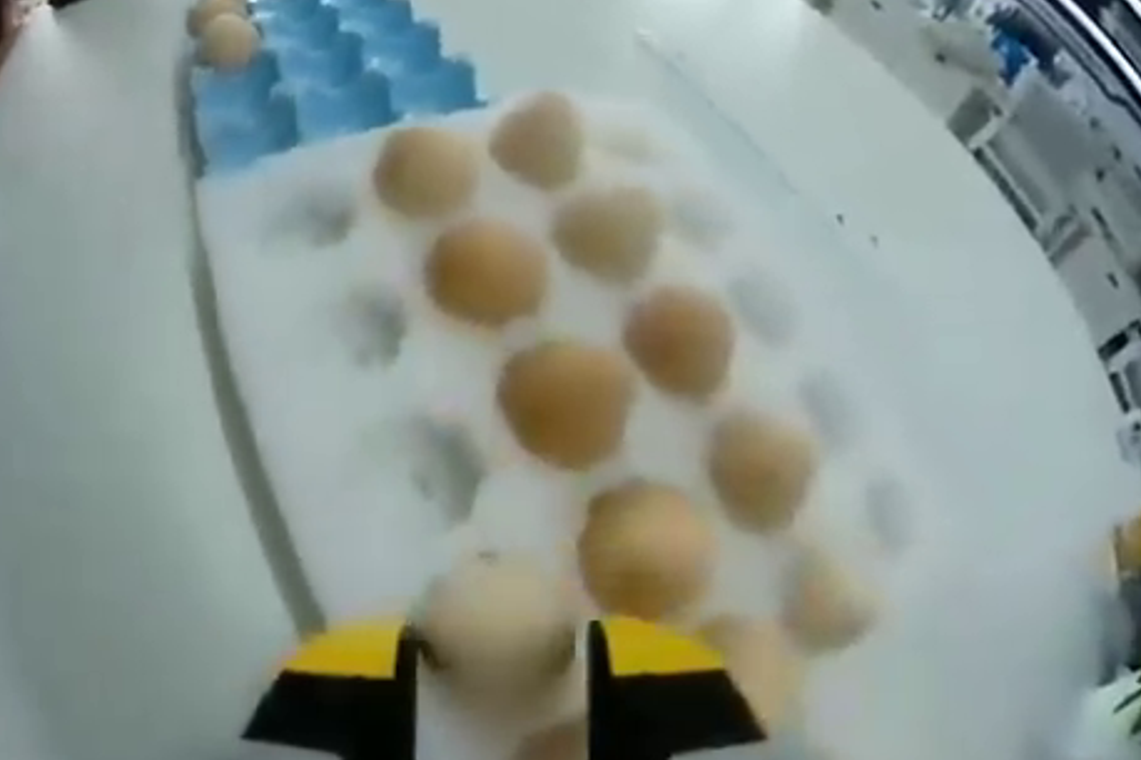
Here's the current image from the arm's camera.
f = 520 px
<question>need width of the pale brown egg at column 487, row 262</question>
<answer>Something like 3.9 cm.</answer>
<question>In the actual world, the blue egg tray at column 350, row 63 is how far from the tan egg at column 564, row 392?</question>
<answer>Best guess: 21.8 cm.</answer>
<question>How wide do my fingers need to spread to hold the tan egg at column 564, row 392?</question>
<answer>Just about 3.9 cm.</answer>
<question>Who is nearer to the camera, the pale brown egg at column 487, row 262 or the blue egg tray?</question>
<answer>The pale brown egg, it seems.</answer>
